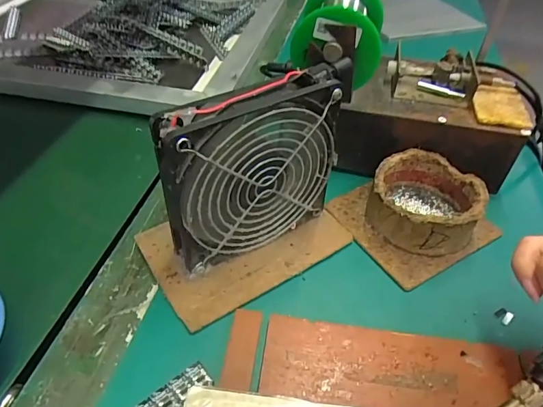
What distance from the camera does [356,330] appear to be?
0.267 m

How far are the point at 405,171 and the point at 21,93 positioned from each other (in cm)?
41.8

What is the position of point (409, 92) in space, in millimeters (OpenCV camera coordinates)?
(120, -96, 360)

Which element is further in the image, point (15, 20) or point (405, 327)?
point (15, 20)

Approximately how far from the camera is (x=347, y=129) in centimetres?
35.3

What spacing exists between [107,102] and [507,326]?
421 millimetres

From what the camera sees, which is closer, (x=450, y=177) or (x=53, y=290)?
(x=53, y=290)

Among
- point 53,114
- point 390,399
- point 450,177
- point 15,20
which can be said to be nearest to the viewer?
point 390,399

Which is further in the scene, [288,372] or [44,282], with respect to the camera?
[44,282]

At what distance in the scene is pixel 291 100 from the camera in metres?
0.245

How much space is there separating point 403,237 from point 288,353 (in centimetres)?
12.5

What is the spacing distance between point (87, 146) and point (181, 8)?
294 mm

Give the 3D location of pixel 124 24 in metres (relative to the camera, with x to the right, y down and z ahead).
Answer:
(-0.191, -0.232, 0.539)

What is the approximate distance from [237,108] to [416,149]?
18.1 centimetres

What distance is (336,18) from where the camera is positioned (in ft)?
0.990

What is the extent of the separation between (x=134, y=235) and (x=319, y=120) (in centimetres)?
16.9

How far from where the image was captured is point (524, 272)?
0.747 ft

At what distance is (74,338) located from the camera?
0.264 metres

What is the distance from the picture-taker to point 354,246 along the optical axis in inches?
12.68

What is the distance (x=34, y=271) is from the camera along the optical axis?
1.037 feet

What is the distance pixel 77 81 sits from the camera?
1.490 feet

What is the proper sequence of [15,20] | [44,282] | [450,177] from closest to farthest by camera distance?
[44,282] → [450,177] → [15,20]

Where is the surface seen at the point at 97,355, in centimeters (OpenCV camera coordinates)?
(-10.8, 9.4, 25.7)
